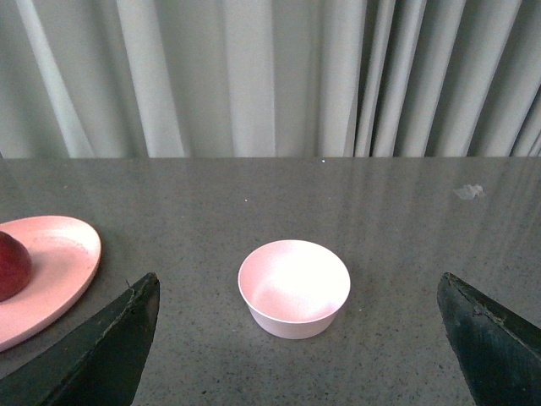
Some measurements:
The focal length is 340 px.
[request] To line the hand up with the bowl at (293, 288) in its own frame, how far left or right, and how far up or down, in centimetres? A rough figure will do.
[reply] Aligning the claw with the bowl at (293, 288) in the gripper frame takes 2 centimetres to the right and 22 centimetres down.
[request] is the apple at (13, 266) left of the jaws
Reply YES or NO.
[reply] YES
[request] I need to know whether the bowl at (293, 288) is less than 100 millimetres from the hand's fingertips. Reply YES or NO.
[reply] NO
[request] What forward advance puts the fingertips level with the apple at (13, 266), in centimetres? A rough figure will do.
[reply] The approach depth from the fingertips to the apple at (13, 266) is about 23 centimetres.
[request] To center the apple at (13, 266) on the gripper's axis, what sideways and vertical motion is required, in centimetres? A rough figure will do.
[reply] To line the gripper up with the apple at (13, 266) in its own frame, it should move 31 centimetres to the left and 19 centimetres down.
